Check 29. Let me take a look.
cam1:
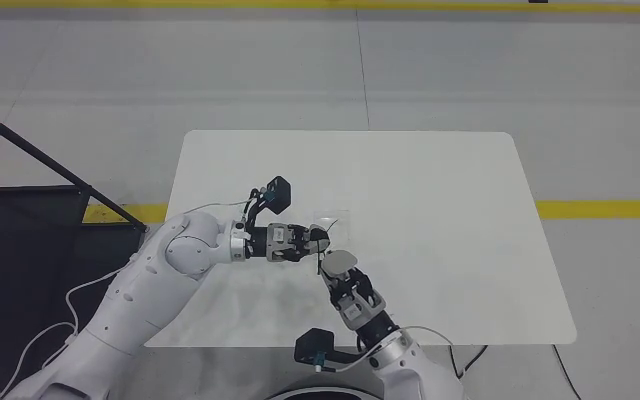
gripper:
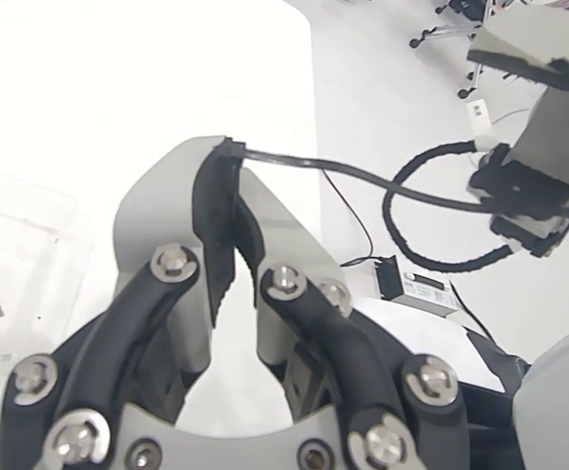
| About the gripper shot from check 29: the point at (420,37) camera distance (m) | 2.8 |
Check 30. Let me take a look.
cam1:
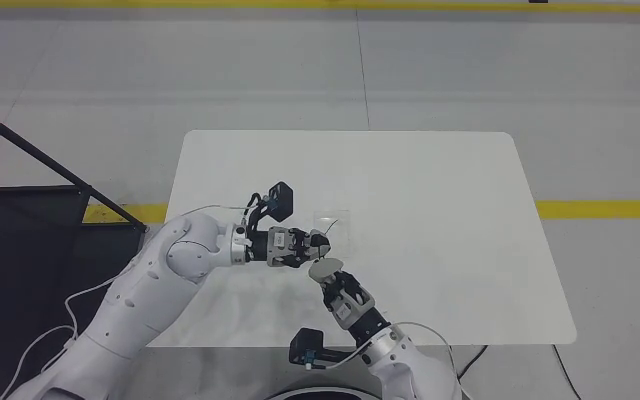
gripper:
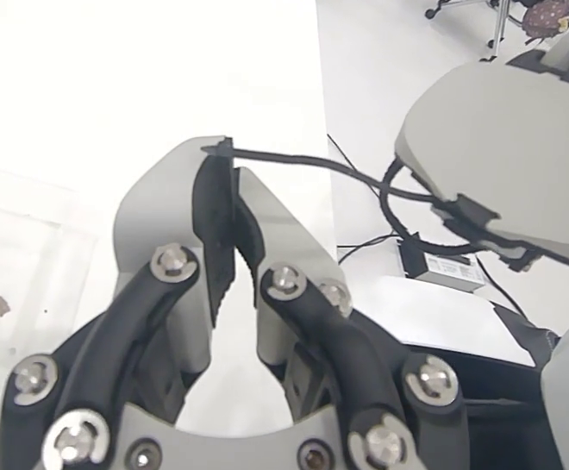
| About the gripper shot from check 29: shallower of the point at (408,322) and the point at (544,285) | point at (408,322) |
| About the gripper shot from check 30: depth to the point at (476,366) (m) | 0.8 |
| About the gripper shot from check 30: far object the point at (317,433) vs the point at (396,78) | point at (396,78) |
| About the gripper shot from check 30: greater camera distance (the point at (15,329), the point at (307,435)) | point at (15,329) |
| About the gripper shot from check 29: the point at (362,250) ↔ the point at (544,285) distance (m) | 1.1 |
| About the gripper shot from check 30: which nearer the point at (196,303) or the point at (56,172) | point at (196,303) |
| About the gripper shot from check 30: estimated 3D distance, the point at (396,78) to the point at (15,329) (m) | 2.1 |
